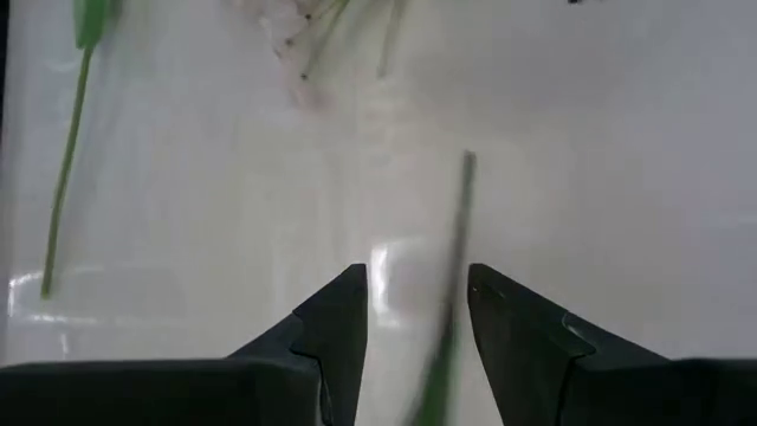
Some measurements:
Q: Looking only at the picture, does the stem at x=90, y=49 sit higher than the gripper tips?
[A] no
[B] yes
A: [B] yes
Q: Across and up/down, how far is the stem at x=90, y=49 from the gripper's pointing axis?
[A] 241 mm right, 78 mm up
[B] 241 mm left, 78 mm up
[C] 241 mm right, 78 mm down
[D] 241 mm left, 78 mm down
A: [B] 241 mm left, 78 mm up
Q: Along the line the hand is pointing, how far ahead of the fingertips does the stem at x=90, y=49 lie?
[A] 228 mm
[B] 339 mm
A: [A] 228 mm
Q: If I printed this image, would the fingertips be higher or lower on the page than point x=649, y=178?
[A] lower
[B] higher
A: [A] lower
